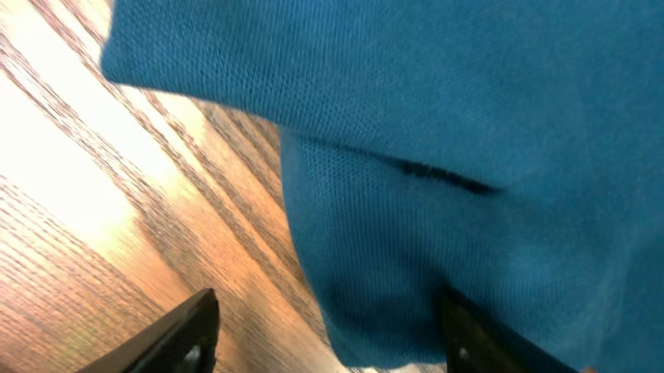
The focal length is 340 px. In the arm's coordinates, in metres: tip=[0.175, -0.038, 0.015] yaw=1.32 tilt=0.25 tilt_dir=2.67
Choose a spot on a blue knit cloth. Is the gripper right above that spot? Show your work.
Blue knit cloth: at (499, 91)
Going straight down, the gripper lands at: (329, 305)
Offset right in the image ≈ 0.042 m
Offset up in the image ≈ 0.058 m
Image right, in the arm's axes = (cos(yaw), sin(yaw)) = (cos(1.32), sin(1.32)) = (0.248, 0.969)
Image up, in the arm's axes = (-sin(yaw), cos(yaw)) = (-0.969, 0.248)
Move = offset right * image right + offset up * image up = 0.042 * (0.248, 0.969) + 0.058 * (-0.969, 0.248) = (-0.046, 0.055) m
Target = tip + move = (0.175, -0.038) + (-0.046, 0.055) = (0.129, 0.017) m
Length of the move = sqrt((-0.046)^2 + 0.055^2) = 0.072 m
Lined up (within 0.02 m)? 0.072 >= 0.02, so no
